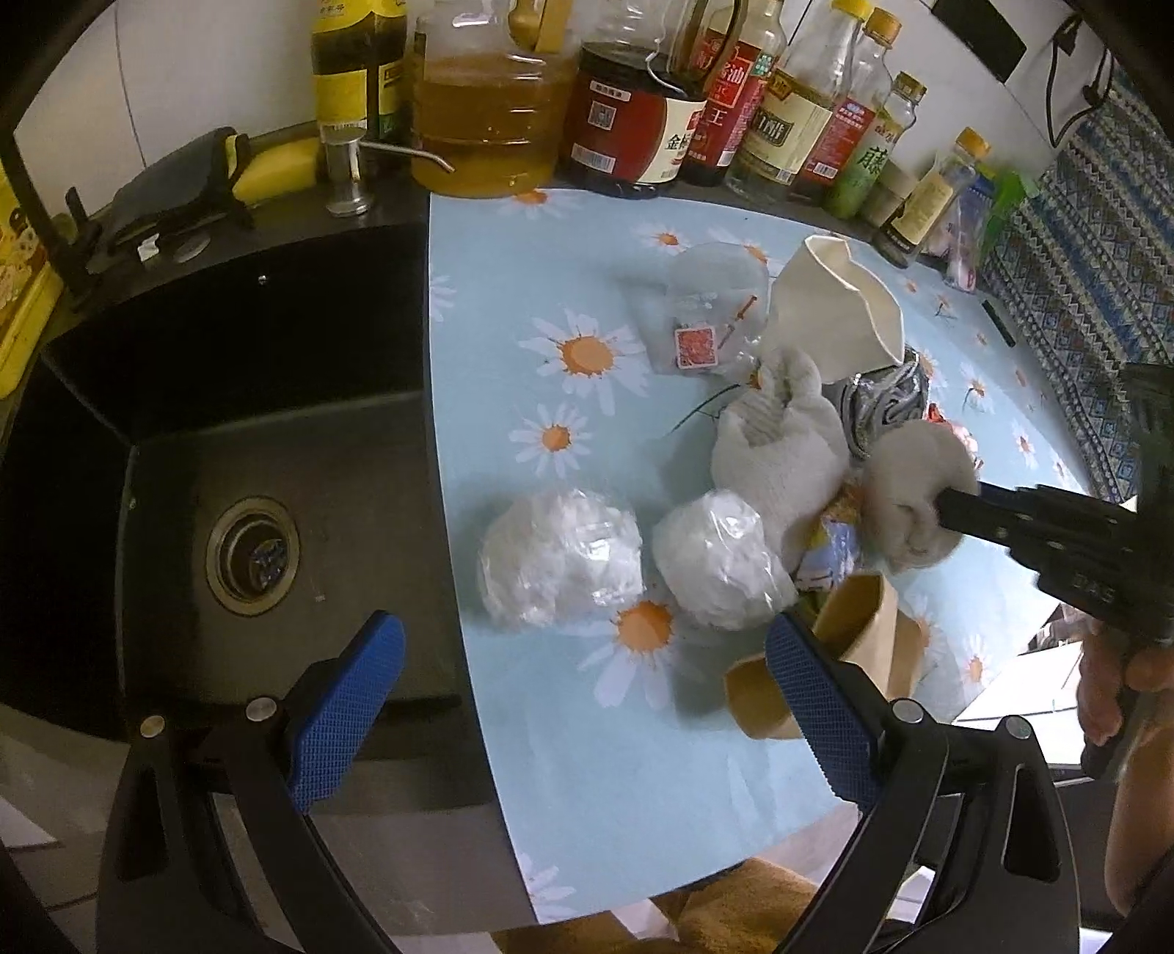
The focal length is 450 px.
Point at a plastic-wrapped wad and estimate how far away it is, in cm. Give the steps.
Position in the image: (560, 559)
Endpoints: (478, 562), (641, 551)
Apparent size = sqrt((641 - 478)**2 + (562 - 551)**2) = 163 px
True size ~ 5.5 cm
Depth = focal length * true size / apparent size = 450 * 5.5 / 163 = 15.2 cm
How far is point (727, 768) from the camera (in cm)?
16.1
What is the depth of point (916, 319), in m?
0.337
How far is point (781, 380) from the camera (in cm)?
19.8
